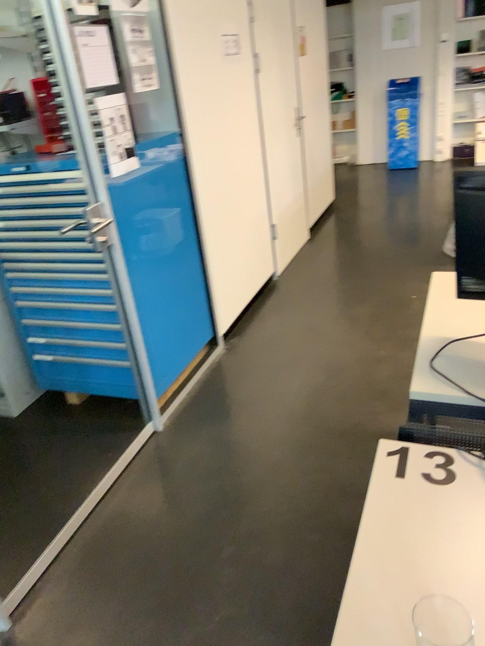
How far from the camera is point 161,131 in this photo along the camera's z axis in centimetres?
267

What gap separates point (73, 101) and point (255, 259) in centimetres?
191

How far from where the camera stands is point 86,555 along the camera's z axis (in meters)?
1.92

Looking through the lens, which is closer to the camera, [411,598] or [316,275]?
[411,598]

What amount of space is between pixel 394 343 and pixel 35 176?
6.68ft

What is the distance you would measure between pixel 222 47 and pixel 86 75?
1314 millimetres

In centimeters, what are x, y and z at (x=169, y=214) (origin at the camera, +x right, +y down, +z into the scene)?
(-35, -49, 260)

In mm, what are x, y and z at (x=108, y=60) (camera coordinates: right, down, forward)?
(-510, -983, 2062)

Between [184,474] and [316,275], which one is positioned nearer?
[184,474]

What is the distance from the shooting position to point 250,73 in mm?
3420

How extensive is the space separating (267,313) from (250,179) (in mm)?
886

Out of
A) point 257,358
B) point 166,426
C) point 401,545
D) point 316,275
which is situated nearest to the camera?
point 401,545

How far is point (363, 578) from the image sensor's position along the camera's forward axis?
2.85 feet

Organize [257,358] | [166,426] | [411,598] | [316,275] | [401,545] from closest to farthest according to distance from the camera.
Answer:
[411,598]
[401,545]
[166,426]
[257,358]
[316,275]

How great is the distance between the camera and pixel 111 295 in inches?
95.3

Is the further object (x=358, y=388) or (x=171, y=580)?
(x=358, y=388)

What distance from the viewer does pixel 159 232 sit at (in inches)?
99.5

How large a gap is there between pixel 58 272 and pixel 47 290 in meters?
0.13

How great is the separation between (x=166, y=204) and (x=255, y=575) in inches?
65.3

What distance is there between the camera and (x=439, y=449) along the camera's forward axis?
1136 mm

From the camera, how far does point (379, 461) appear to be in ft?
3.64

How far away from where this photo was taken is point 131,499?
2135 millimetres

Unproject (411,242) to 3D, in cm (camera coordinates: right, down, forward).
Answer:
(144, -62, 453)
